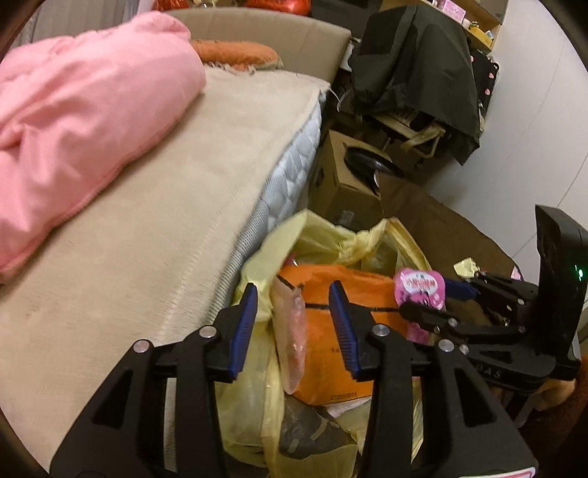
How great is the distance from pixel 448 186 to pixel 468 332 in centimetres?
147.6

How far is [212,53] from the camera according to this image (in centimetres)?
64.6

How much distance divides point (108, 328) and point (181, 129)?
0.907ft

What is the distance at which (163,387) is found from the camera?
0.061 metres

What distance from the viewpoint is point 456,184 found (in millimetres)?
1118

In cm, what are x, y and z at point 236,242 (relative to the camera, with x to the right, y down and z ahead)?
(-4.5, 0.6, 17.9)

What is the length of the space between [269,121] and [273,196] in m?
0.183

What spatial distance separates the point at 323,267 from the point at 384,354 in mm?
118

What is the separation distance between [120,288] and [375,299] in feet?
0.667

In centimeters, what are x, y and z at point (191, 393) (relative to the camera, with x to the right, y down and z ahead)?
(-2.9, 4.6, 4.8)

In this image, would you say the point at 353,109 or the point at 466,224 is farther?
the point at 353,109

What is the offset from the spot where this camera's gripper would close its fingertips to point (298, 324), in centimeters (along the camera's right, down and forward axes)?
(0.5, 2.5, 1.2)

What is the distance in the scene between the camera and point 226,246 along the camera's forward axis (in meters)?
0.167

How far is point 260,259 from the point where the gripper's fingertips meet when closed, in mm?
47

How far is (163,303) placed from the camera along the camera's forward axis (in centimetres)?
12.2

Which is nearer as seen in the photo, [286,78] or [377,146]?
[286,78]

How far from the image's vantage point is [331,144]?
854 millimetres

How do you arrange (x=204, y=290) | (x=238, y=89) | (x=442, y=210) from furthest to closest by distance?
(x=238, y=89)
(x=442, y=210)
(x=204, y=290)

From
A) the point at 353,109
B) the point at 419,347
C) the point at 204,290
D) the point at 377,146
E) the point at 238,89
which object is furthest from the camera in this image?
the point at 377,146

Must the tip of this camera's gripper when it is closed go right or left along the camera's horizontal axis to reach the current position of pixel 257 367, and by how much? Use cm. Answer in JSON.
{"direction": "left", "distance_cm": 2.2}

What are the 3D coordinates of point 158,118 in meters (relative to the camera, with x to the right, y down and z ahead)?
(-0.152, -0.132, 0.200)

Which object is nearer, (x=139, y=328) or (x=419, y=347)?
(x=419, y=347)

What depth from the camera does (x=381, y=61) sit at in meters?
0.680

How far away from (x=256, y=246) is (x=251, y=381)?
0.119 m

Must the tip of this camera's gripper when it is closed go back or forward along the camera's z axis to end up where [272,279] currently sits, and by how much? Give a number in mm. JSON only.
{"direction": "forward", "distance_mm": 27}

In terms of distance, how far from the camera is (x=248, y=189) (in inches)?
8.55

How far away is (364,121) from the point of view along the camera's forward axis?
99.5 cm
